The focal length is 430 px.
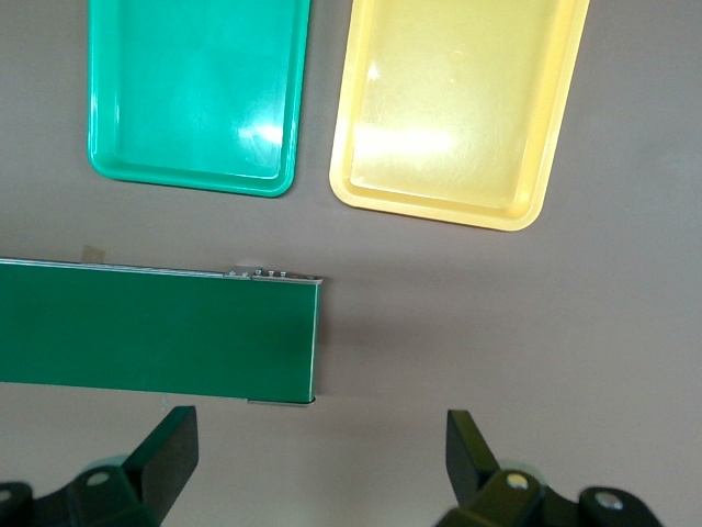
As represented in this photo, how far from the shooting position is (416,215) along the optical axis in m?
0.54

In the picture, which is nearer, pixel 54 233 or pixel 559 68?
pixel 559 68

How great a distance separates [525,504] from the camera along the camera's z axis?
0.315 feet

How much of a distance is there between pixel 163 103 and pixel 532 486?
0.57 m

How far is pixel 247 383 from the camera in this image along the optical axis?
0.52 meters

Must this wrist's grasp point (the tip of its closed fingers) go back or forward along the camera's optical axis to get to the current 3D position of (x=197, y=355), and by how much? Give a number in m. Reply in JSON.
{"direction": "forward", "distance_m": 0.344}

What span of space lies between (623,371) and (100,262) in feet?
2.39

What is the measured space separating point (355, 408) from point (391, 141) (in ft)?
1.20

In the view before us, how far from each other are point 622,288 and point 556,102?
26.2 centimetres

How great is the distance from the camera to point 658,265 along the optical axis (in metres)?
0.56

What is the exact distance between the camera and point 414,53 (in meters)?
0.52

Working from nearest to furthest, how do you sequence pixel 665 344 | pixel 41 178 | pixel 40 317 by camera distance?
pixel 40 317 < pixel 41 178 < pixel 665 344

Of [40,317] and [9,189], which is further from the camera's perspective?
[9,189]

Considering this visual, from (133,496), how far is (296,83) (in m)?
0.49

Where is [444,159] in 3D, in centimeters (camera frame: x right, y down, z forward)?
(11.6, -13.4, 53.9)

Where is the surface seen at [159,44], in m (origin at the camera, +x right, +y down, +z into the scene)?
(-0.237, -0.269, 0.513)

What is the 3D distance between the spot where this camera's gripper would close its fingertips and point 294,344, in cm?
35.4

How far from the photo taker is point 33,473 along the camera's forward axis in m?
0.61

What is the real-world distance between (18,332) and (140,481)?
519 mm

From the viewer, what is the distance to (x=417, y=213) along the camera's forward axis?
53.5 centimetres

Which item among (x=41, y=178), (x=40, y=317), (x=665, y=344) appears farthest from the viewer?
(x=665, y=344)

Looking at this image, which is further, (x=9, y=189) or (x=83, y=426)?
(x=83, y=426)

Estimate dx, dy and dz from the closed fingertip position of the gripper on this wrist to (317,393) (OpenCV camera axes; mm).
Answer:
(-40, 119, 426)

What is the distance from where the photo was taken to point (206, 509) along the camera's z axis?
621mm

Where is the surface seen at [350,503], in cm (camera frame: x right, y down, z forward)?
(-0.5, 35.0, 62.0)

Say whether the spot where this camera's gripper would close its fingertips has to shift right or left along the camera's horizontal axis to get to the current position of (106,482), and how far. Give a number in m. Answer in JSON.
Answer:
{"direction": "left", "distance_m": 0.051}

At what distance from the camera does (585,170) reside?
54.0cm
